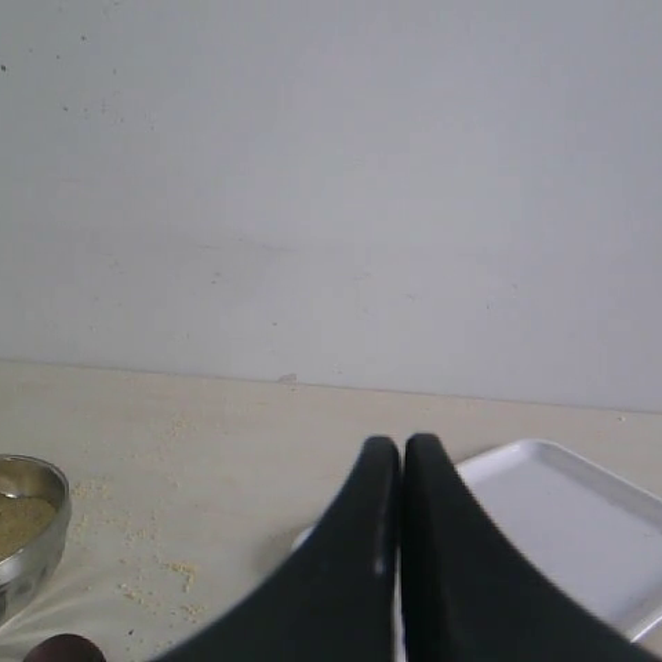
Q: what's the in-plane offset to the steel bowl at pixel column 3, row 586 from the tool tip's line
A: Left by 8.4 in; down by 7.8 in.
Q: In the direction the gripper is pointing, how far off is the steel bowl?
A: 7.5 in.
